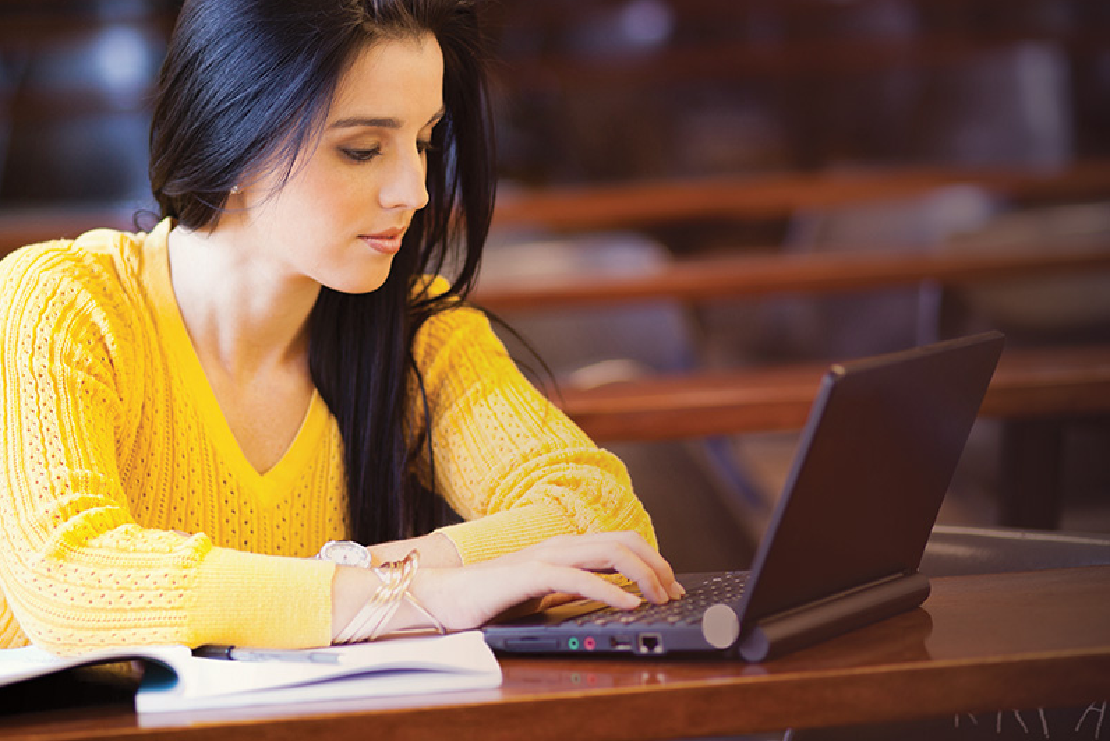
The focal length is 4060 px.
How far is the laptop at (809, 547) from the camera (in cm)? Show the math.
Endpoints: (577, 656), (999, 335)
Actual size ≈ 33.7 cm
Apparent size = √((999 − 577)² + (656 − 335)²) = 530 px
Distance from the camera = focal length × actual size / apparent size = 4060 × 33.7 / 530 = 258.2 cm
